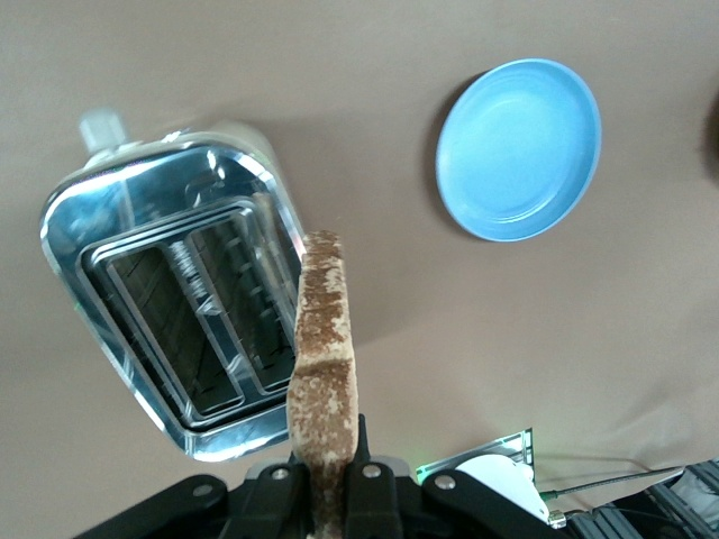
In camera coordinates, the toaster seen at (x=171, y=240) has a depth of 11 in.
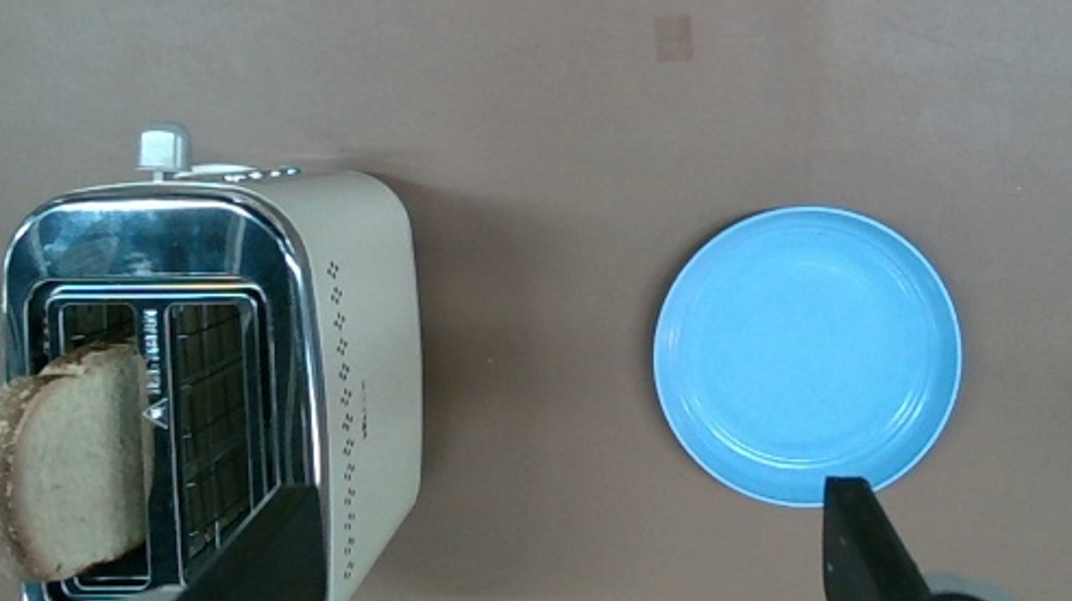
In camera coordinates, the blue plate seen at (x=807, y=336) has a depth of 22 in.
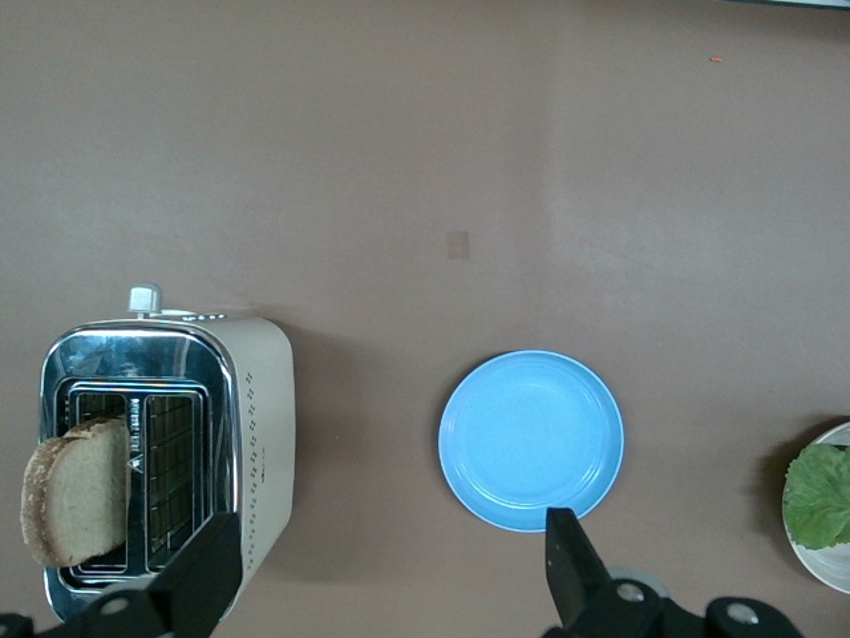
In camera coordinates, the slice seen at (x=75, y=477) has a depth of 15 in.
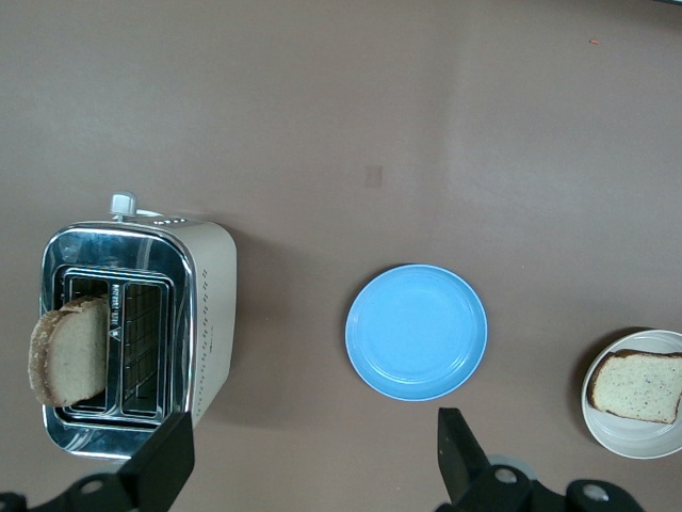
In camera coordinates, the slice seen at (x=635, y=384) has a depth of 23 in.
